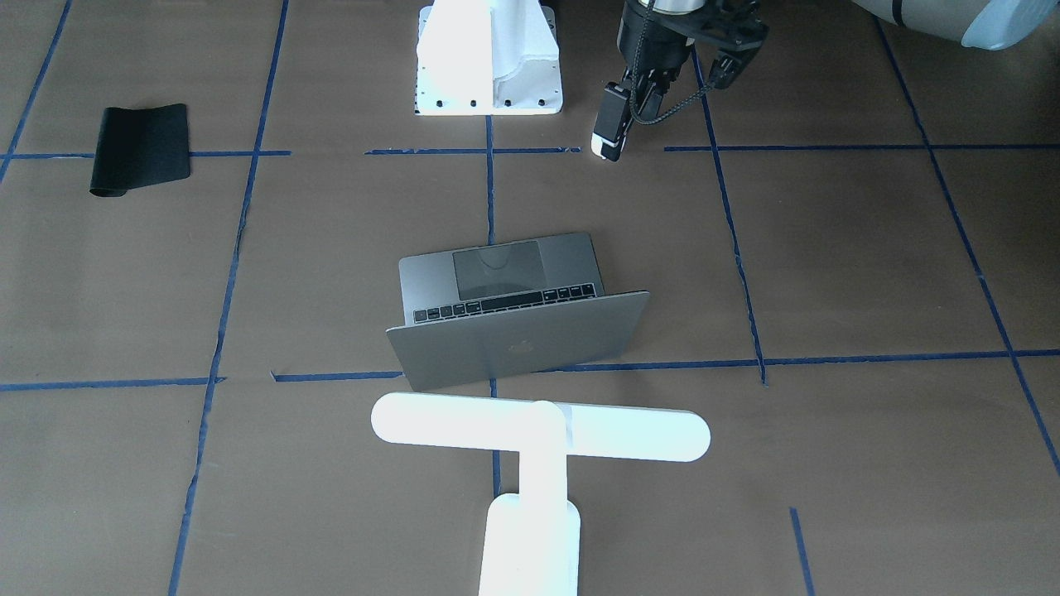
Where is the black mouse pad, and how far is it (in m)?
(144, 146), 0.970 m
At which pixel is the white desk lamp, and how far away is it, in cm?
(531, 535), 42.3 cm
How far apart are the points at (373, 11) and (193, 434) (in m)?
0.842
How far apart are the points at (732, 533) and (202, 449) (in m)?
0.721
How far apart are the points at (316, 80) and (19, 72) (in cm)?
51.6
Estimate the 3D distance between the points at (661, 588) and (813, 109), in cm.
88.0
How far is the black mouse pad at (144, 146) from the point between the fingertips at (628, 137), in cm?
82.8
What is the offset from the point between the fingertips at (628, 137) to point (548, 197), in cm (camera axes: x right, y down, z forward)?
-8.5, 1.7, 29.0
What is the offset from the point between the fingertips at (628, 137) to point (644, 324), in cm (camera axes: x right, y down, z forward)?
5.9, 22.9, 20.3
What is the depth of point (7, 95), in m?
1.000
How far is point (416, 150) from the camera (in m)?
0.995
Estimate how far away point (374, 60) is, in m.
1.071
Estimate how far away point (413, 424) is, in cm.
46.1
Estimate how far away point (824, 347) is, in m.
0.875
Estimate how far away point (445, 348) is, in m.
0.687
